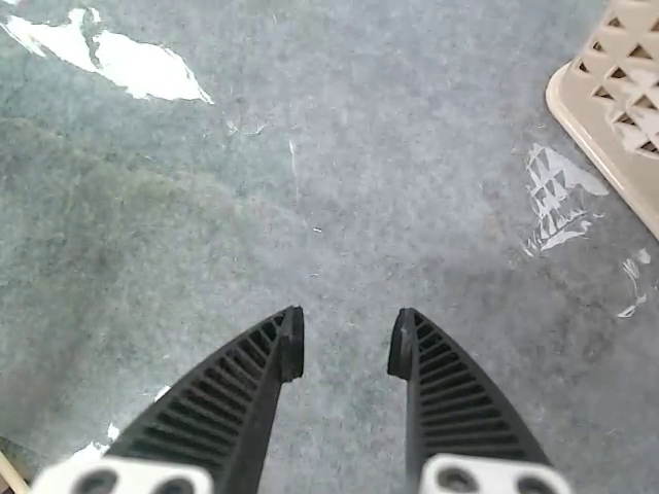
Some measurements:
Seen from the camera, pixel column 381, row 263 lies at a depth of 24 centimeters.
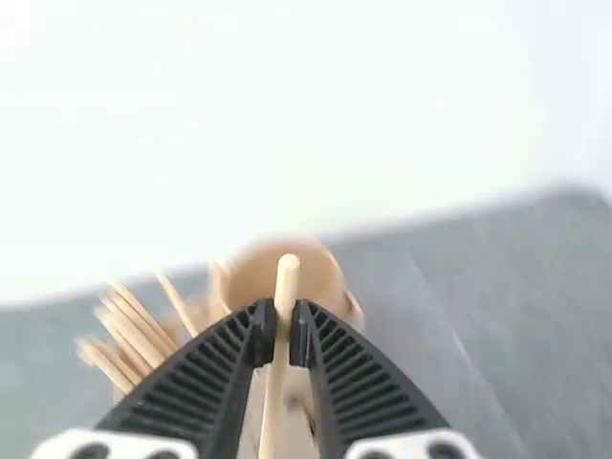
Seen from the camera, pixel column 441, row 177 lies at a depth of 57 centimeters.
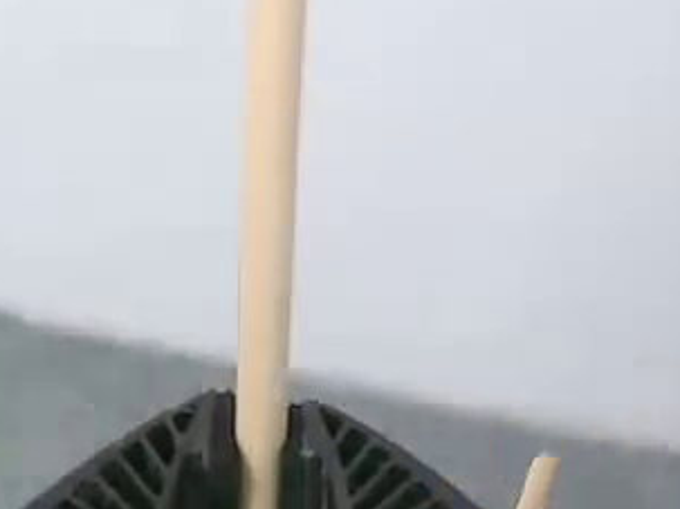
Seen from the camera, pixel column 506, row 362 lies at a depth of 56 centimeters.
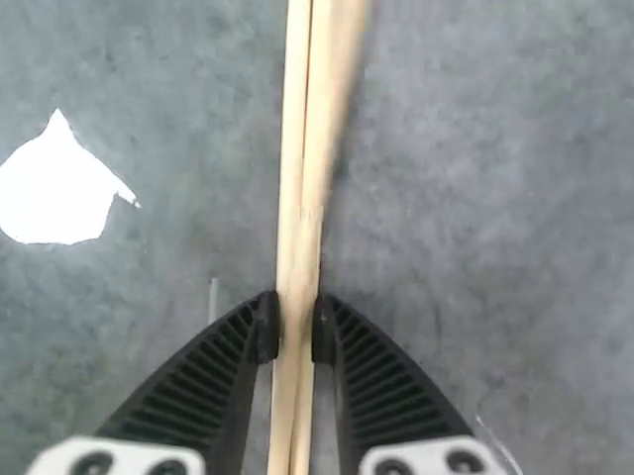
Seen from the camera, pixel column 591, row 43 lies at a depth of 11 centimeters.
